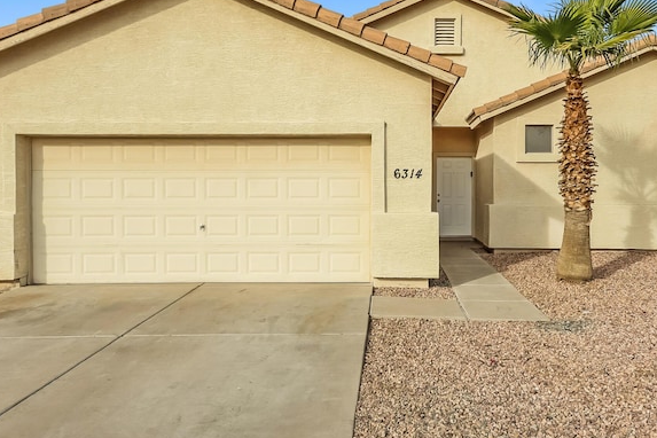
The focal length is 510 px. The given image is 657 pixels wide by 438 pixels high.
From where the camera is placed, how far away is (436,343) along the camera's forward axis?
5561 mm

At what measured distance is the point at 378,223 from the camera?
780 cm

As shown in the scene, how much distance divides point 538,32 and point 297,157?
435 cm

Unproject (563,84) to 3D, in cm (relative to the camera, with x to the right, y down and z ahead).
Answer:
(511, -292, 1016)

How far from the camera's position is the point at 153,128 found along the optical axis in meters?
8.12

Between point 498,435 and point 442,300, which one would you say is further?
point 442,300

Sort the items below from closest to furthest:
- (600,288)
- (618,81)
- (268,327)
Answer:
(268,327) < (600,288) < (618,81)

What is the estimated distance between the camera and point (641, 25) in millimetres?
7024

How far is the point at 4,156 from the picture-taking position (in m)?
8.32

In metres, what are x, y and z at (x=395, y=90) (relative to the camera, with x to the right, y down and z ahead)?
(1.06, -2.03, 7.63)

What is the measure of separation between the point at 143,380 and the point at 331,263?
386 cm

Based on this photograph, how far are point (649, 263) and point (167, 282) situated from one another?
888 cm

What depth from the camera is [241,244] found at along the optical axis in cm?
845

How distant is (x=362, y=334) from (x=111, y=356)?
2.56 metres

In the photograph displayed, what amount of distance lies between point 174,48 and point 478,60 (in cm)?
921

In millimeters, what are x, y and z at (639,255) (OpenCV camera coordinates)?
(6666, 766, 10273)

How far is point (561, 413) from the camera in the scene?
3942 mm

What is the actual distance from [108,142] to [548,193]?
8.74 metres

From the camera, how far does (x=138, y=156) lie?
8.43 metres

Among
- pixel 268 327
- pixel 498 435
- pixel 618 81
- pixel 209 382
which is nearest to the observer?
pixel 498 435

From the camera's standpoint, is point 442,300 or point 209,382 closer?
point 209,382

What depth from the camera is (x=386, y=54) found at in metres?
7.40
